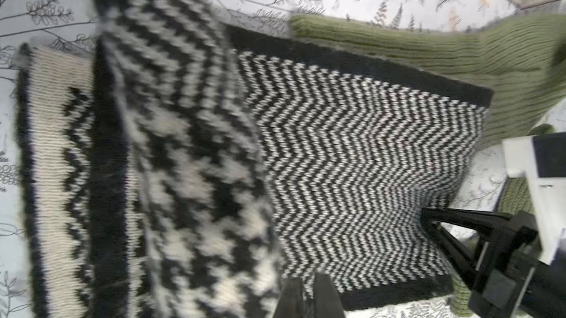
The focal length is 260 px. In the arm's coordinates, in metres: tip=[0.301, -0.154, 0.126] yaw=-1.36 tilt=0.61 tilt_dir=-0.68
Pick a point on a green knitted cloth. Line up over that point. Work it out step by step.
Green knitted cloth: at (528, 57)
Where the gripper would land: (231, 195)
Offset right in the image: about 0.374 m
Offset up in the image: about 0.118 m
Image right, in the arm's axes = (cos(yaw), sin(yaw)) = (cos(-1.36), sin(-1.36)) = (0.209, -0.978)
Image up, in the arm's axes = (-sin(yaw), cos(yaw)) = (0.978, 0.209)
Move = offset right * image right + offset up * image up = 0.374 * (0.209, -0.978) + 0.118 * (0.978, 0.209) = (0.194, -0.341) m
Target = tip + move = (0.301, -0.154) + (0.194, -0.341) = (0.495, -0.495) m
Distance to move = sqrt(0.194^2 + (-0.341)^2) = 0.392 m
Lined up before moving (within 0.02 m)? 0.392 >= 0.02, so no
